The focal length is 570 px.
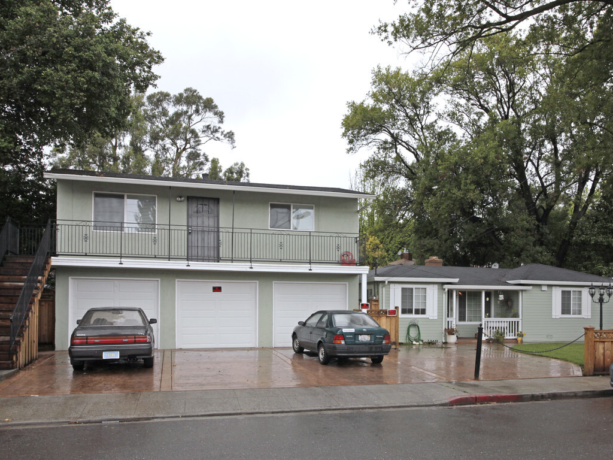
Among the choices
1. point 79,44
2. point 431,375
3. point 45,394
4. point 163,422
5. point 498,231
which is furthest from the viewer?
point 498,231

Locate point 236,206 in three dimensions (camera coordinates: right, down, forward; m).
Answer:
(-2.32, -0.78, 18.83)

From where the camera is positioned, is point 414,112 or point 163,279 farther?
point 414,112

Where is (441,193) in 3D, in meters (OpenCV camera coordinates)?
(7.16, -1.92, 29.69)

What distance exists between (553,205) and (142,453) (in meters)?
28.7

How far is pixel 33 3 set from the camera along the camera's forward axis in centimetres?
1677

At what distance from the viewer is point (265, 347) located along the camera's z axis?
18.4 metres

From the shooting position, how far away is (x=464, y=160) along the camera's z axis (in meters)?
28.8

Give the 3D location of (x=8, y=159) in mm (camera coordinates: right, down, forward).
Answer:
(-9771, -2308, 19015)

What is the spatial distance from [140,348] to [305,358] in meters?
4.61

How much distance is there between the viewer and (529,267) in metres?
23.9

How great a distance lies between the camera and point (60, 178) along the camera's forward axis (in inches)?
665

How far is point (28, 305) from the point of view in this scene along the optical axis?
13.9 meters

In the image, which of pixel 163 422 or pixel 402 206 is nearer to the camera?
pixel 163 422

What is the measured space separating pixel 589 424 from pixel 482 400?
2293mm

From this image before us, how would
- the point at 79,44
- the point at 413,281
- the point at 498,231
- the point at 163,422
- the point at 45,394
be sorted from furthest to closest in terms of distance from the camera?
the point at 498,231, the point at 413,281, the point at 79,44, the point at 45,394, the point at 163,422

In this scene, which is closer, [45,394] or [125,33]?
[45,394]

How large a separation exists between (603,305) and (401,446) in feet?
65.0

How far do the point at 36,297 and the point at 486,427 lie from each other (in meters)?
11.5

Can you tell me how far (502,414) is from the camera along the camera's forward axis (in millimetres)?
8905

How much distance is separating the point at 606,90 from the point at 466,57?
13.9 meters

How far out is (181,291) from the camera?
17902mm

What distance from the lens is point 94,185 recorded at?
695 inches
